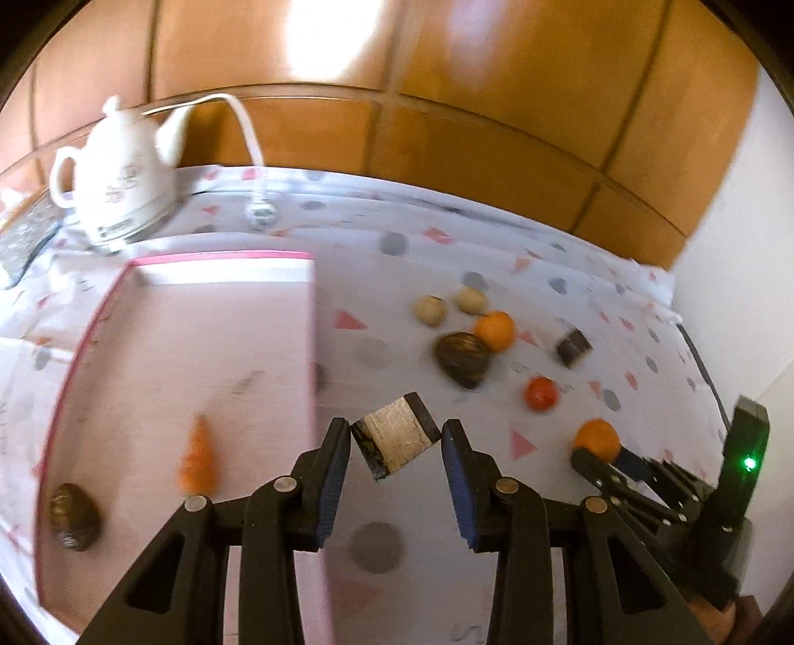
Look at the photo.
10cm: is the dark brown fruit @ (461, 354) wider than that? Write 1 for yes and 0 for no.
0
How much distance lies between the pink tray @ (213, 334) and the dark brown fruit @ (461, 354), point to point? [cm] Tell me briefly.
Looks like 18.8cm.
